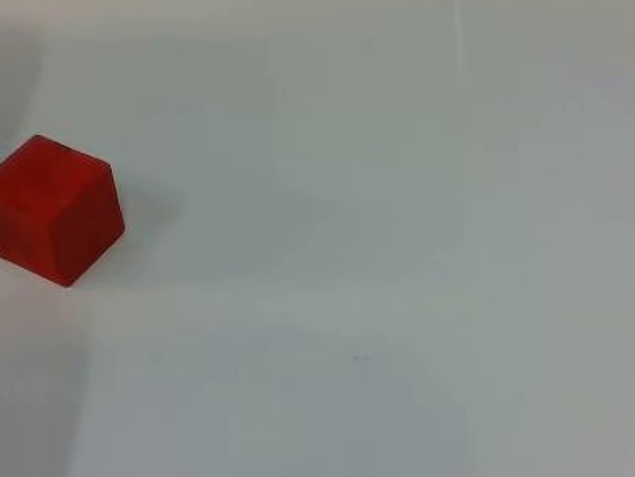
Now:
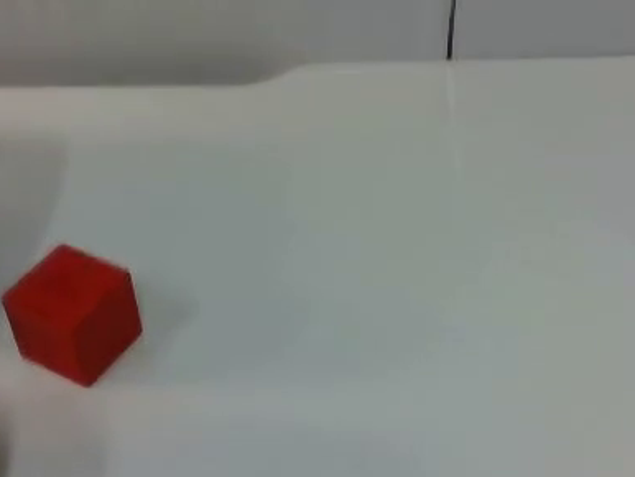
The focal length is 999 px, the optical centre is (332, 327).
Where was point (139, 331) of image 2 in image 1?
[121, 228]
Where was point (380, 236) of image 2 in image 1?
[378, 132]
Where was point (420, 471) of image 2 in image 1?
[418, 374]
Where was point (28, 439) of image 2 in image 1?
[4, 340]
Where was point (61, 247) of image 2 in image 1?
[36, 137]
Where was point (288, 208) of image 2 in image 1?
[280, 103]
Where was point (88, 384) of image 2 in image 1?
[67, 283]
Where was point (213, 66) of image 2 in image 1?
out of view
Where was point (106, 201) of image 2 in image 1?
[85, 95]
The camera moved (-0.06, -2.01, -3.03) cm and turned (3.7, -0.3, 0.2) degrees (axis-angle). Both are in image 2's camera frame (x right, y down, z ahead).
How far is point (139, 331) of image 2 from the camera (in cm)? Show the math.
Same point in image 1: (121, 228)
Lens distortion: small
Corrected for the turn = (121, 228) rotated by (-3.7, 0.3, -0.2) degrees = (127, 294)
Disparity in y = 294 - 331 = -37 px
Pixels from centre = 294 - 327 = -33 px
Depth = (focal length * move down - pixels from centre * move ahead) / disparity = (999 * (-2.01) - (-33) * (-3.03)) / (-37) = (-2007.99 - 99.99) / (-37) = -2107.98 / (-37) = 57.0 cm
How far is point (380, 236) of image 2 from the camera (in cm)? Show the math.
Same point in image 1: (378, 132)
Lens distortion: small
Corrected for the turn = (378, 132) rotated by (-3.7, 0.3, -0.2) degrees = (382, 198)
Disparity in y = 198 - 236 = -38 px
Pixels from centre = 198 - 327 = -129 px
Depth = (focal length * move down - pixels from centre * move ahead) / disparity = (999 * (-2.01) - (-129) * (-3.03)) / (-38) = (-2007.99 - 390.87) / (-38) = -2398.86 / (-38) = 63.1 cm
